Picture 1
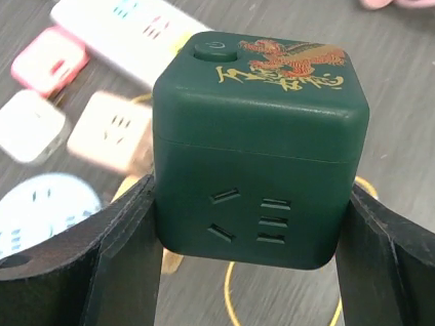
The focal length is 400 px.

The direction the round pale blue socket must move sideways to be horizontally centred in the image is right.
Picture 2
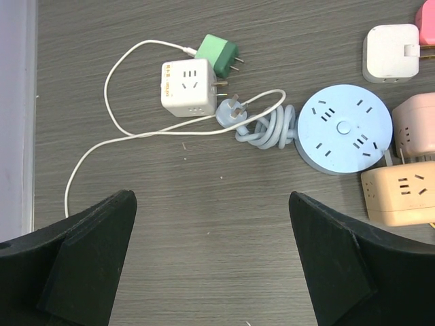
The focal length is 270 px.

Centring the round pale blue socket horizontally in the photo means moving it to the left.
